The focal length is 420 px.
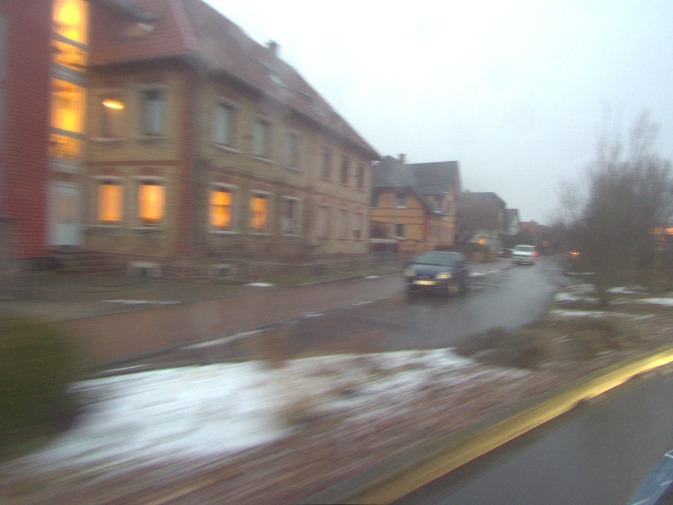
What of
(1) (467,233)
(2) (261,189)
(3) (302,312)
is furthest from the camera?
(1) (467,233)

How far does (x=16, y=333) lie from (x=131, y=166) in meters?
9.64

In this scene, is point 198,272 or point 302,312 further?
point 198,272

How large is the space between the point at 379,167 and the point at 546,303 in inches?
1205

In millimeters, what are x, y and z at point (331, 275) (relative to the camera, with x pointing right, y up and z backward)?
(-185, -941, -17838)

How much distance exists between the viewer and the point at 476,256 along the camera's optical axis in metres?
36.1

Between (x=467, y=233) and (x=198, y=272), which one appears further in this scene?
(x=467, y=233)

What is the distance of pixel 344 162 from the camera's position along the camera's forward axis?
81.3 feet

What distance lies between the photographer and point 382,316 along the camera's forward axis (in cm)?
918

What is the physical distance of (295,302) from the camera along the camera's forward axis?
10.3 meters

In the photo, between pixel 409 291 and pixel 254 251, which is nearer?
pixel 409 291

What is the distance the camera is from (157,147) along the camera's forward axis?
1416cm

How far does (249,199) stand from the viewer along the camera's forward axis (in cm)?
1681

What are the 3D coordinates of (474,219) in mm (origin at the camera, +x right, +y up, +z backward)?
(16804, 3857, -50502)

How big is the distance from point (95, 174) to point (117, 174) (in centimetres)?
108

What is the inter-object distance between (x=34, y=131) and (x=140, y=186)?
348 centimetres

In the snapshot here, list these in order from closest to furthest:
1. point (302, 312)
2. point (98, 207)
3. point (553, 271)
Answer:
point (302, 312), point (553, 271), point (98, 207)

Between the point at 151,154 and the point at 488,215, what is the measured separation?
4402cm

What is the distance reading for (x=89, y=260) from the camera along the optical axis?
14384 mm

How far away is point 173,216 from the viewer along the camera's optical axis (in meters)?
14.0

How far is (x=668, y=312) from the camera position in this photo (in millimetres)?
8870

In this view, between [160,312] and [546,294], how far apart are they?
12.7m

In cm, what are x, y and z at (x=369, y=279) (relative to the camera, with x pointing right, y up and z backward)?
(136, -104, -1672)
